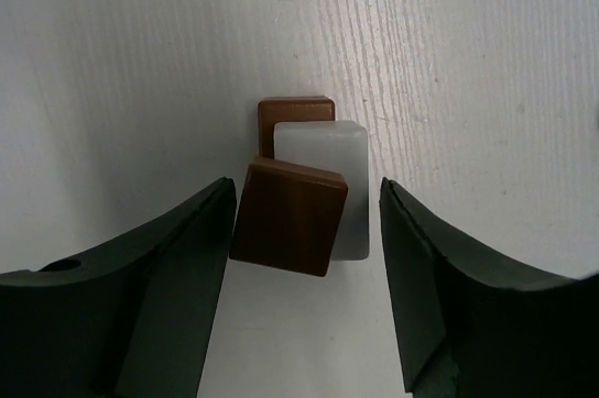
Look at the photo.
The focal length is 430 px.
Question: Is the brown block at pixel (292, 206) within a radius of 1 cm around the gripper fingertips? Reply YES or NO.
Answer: NO.

